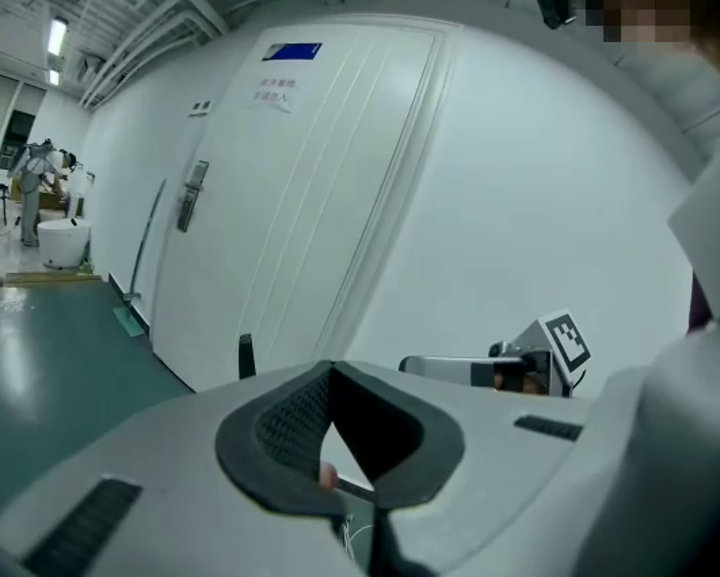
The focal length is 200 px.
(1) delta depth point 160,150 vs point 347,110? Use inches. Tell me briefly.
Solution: From the viewpoint, point 160,150 is farther than point 347,110 by approximately 7.3 in.
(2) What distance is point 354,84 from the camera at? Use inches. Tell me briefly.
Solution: Measured from the camera, point 354,84 is 22.4 in away.
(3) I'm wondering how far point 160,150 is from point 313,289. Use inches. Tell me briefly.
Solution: Point 313,289 and point 160,150 sit about 56.2 in from each other.
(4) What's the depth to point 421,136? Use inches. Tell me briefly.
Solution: In camera coordinates, point 421,136 has a depth of 22.7 in.
